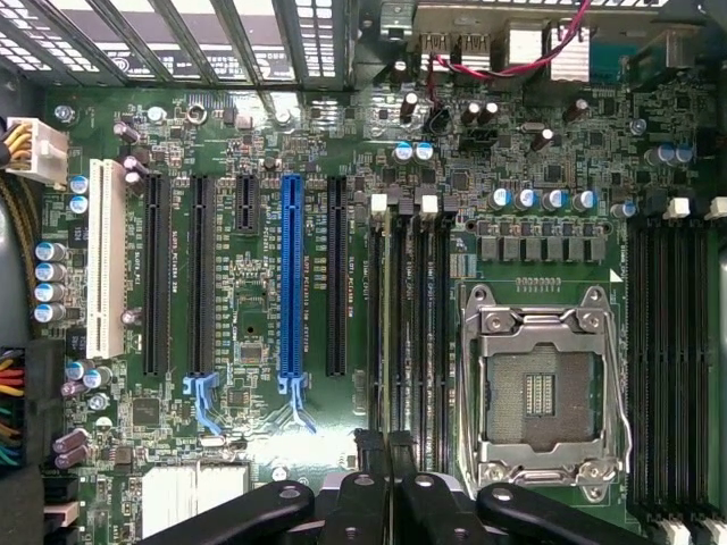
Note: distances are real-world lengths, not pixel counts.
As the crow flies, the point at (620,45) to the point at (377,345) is 177 mm.
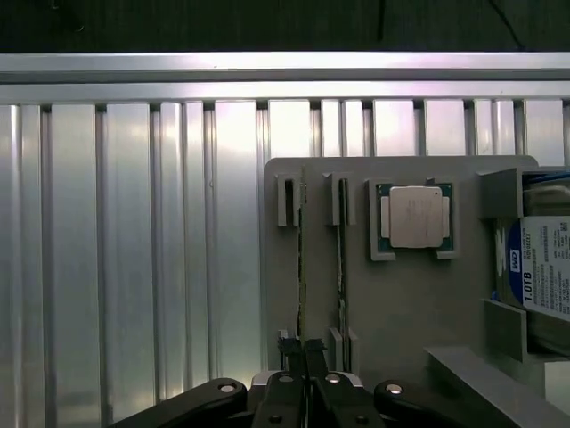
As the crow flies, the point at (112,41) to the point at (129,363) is 1167 mm.
